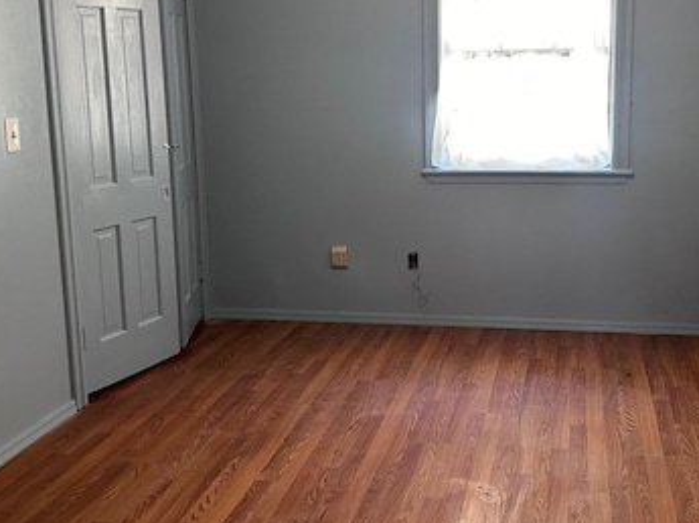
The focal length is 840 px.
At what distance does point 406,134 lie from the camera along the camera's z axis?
15.1ft

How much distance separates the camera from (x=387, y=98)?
15.1 ft

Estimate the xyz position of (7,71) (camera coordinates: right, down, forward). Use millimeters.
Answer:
(-1288, -724, 3292)

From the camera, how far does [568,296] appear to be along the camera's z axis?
4552mm

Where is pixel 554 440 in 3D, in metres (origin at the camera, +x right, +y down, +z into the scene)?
(0.81, 0.70, 3.26)

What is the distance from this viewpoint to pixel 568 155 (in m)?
4.38

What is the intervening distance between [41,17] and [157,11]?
809 mm

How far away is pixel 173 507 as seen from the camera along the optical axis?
9.74 ft

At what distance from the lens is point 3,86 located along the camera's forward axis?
3277mm

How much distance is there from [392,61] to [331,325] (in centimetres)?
154

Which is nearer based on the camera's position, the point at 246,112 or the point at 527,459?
the point at 527,459

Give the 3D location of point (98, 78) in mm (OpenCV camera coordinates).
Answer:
(-1106, -820, 3813)

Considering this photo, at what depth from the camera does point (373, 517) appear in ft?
9.21

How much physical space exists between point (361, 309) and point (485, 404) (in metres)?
1.38

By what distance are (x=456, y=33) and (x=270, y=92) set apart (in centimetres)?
111

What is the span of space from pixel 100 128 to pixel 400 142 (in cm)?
159

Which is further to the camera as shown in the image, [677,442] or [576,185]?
[576,185]

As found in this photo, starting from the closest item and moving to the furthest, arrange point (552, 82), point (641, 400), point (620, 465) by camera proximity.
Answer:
point (620, 465)
point (641, 400)
point (552, 82)

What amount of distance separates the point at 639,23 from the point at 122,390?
3134mm

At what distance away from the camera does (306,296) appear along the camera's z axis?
4963 millimetres

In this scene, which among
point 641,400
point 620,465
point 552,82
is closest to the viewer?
point 620,465

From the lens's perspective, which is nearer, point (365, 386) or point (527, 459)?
point (527, 459)

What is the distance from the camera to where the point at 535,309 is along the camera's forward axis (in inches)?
182
